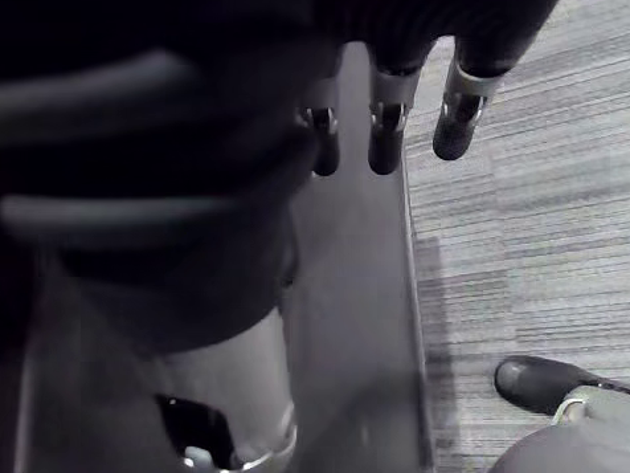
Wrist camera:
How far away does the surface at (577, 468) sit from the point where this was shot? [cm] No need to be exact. 16 cm.
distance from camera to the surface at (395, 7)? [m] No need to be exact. 0.05 m.
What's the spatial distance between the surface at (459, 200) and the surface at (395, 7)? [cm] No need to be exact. 62 cm.
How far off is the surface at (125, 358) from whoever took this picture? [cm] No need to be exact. 7 cm.
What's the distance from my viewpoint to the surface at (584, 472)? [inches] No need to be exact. 6 in.
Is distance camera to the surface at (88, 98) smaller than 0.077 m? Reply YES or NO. YES.
